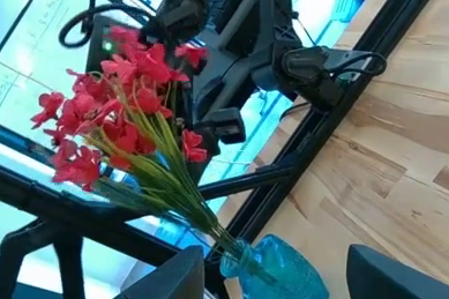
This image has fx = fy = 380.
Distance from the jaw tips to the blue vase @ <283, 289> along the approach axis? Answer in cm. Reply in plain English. Along the gripper's pointing direction, the blue vase @ <283, 289> lies ahead of the fingertips by 24.4 centimeters.
